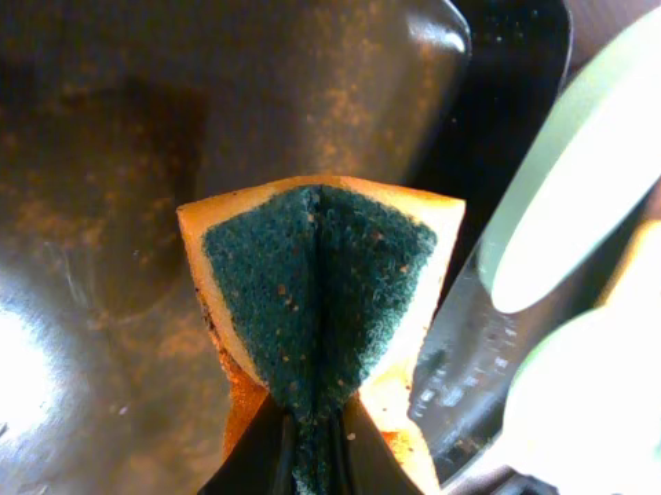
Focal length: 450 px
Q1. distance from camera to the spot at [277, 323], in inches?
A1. 3

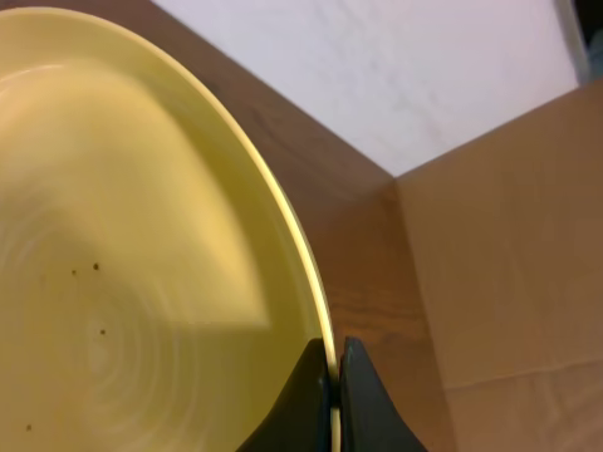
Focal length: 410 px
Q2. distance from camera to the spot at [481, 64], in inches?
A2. 23

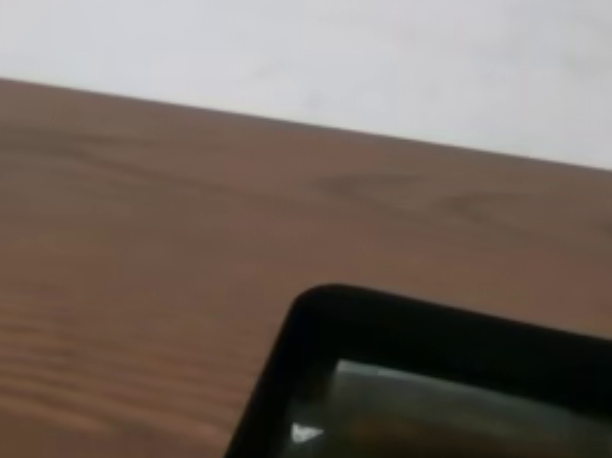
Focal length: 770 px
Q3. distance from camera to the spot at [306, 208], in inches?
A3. 20

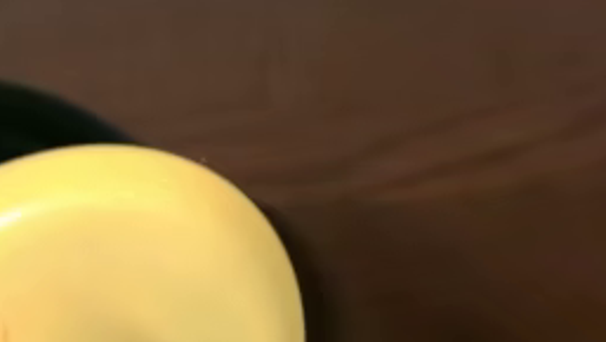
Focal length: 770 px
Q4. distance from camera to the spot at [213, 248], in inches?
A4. 10

